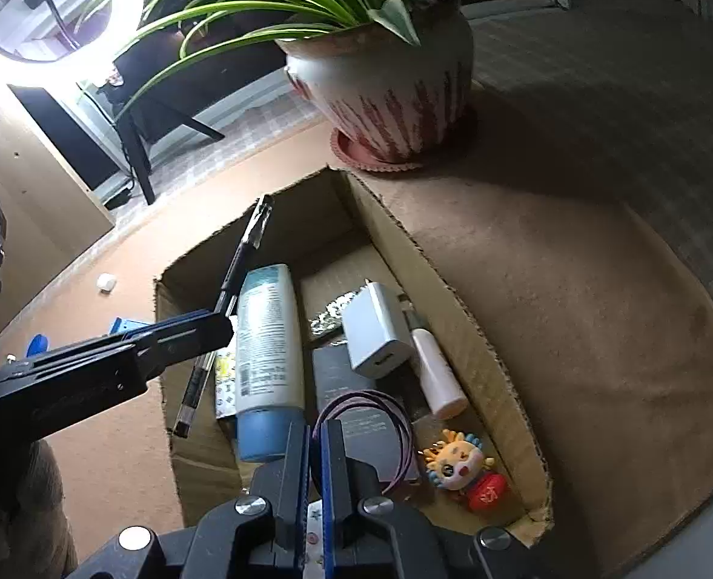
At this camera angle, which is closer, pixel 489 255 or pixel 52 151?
pixel 489 255

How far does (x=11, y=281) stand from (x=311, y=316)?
0.609 metres

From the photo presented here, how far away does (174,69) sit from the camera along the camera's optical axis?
18.9cm

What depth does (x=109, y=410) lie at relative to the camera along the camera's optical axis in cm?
28.9

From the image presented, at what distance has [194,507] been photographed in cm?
16.1

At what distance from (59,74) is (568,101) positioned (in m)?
0.623

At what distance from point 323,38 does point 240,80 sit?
412 millimetres

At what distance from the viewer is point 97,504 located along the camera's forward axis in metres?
0.234

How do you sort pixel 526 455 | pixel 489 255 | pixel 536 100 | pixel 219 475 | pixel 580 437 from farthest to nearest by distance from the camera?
pixel 536 100 > pixel 489 255 > pixel 219 475 > pixel 580 437 > pixel 526 455

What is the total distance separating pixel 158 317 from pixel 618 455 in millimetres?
311

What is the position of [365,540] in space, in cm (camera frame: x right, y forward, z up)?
(0.3, 6.7, -5.4)

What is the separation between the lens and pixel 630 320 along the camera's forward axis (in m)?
0.201

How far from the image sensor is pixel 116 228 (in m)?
0.484

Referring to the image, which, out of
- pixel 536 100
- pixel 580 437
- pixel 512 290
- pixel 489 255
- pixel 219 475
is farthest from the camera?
pixel 536 100

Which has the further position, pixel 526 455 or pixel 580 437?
pixel 580 437

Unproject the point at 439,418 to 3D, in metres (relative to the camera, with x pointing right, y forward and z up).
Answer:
(0.047, 0.195, -0.070)

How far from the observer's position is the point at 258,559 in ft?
0.195

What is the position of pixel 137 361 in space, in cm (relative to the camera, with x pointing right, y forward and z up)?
(-7.5, 11.1, -2.3)

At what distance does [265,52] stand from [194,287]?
1.530ft

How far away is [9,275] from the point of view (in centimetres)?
44.9

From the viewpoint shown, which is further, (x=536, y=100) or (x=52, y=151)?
(x=52, y=151)

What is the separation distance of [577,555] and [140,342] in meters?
0.245

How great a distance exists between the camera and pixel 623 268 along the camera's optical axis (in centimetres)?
22.1
